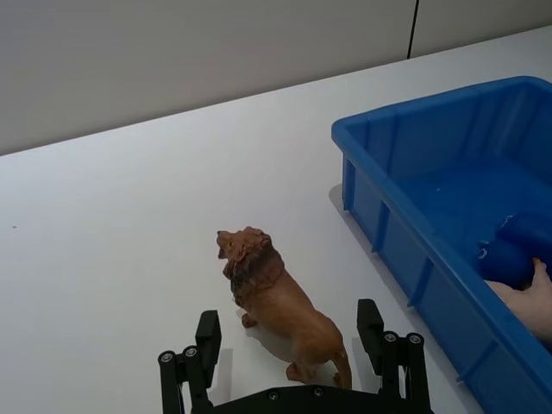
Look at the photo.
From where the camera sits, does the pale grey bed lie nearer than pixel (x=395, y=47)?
Pale grey bed not found.
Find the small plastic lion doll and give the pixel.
(x=276, y=310)
